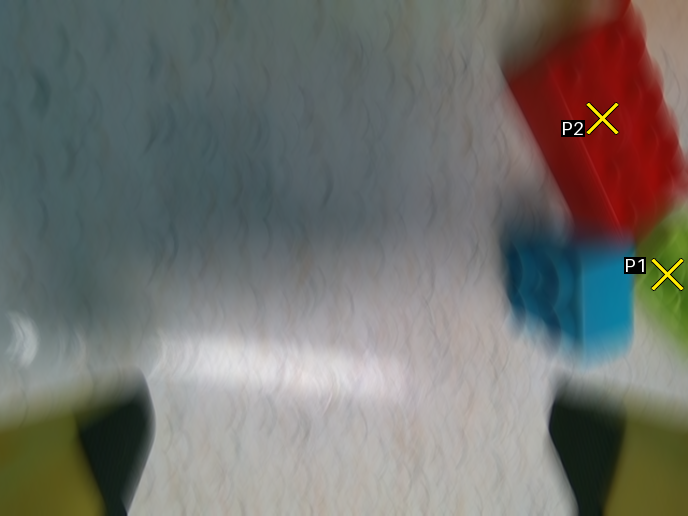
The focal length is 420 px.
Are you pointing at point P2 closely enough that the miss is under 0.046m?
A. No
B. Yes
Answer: A
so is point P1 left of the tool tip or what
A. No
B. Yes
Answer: A
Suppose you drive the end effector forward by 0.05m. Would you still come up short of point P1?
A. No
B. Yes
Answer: B
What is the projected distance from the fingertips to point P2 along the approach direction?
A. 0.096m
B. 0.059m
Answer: B
